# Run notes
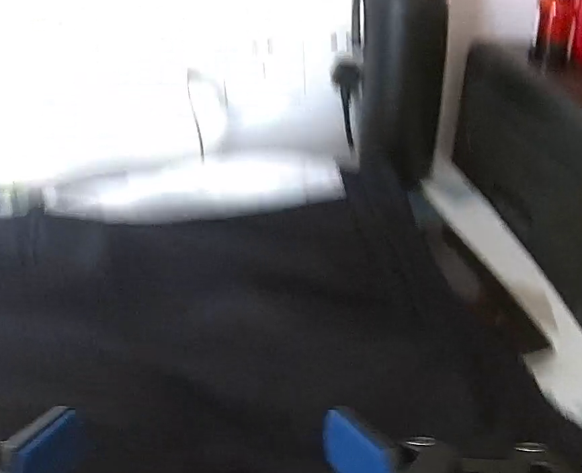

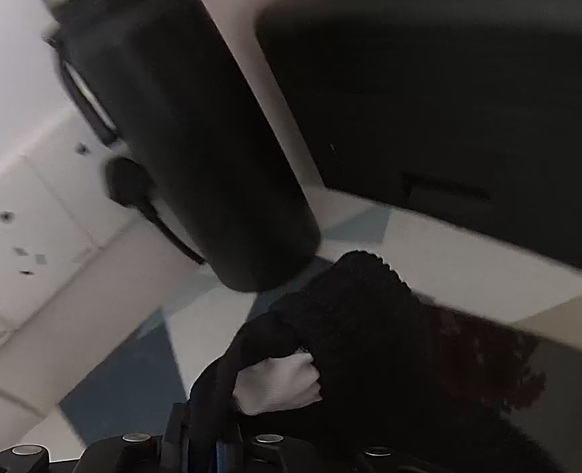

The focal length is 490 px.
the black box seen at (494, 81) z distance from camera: 23.9 cm.
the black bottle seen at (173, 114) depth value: 26.7 cm.
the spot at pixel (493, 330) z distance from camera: 24.1 cm.
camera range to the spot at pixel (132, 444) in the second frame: 9.0 cm.
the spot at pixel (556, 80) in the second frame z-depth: 21.2 cm.
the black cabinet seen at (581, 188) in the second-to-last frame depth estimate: 37.4 cm.
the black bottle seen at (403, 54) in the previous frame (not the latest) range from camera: 43.3 cm.
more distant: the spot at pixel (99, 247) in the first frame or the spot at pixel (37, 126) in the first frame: The spot at pixel (37, 126) in the first frame.
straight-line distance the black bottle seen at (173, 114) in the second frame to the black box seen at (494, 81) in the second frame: 17.0 cm.
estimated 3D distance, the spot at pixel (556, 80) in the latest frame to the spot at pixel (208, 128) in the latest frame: 18.6 cm.
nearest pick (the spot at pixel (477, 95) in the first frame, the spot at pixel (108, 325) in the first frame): The spot at pixel (108, 325) in the first frame.
